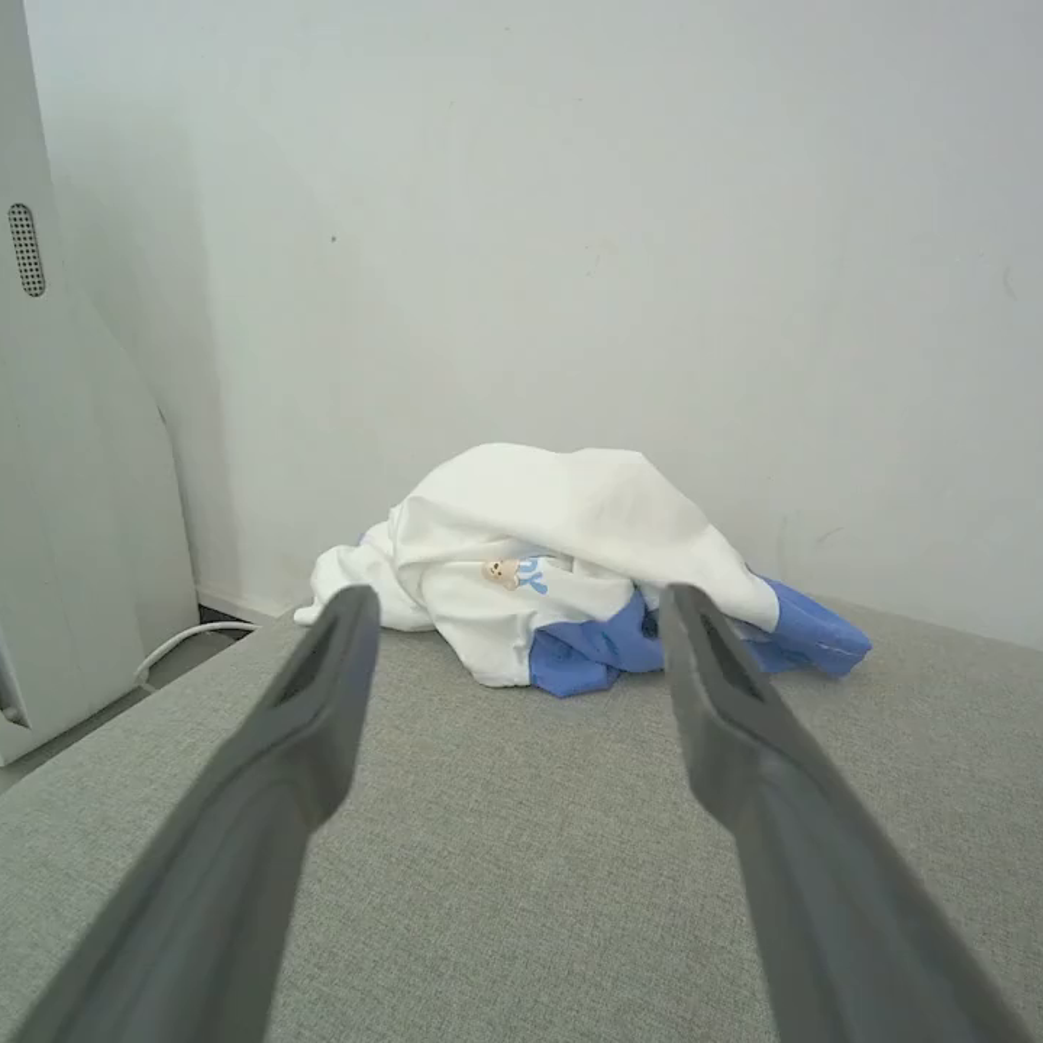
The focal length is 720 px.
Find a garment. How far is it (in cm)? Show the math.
Position in the image: (532, 545)
Edges: (578, 692), (592, 449)
Size in the image = sqrt((592 - 578)^2 + (692 - 449)^2) = 243 px
Actual size: about 13.7 cm
Distance = focal length * actual size / size in the image = 720 * 13.7 / 243 = 40.6 cm
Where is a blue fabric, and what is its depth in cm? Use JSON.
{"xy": [590, 649], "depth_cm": 36.9}
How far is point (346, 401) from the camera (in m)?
0.861
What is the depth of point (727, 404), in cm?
66.9
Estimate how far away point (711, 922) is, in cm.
25.6
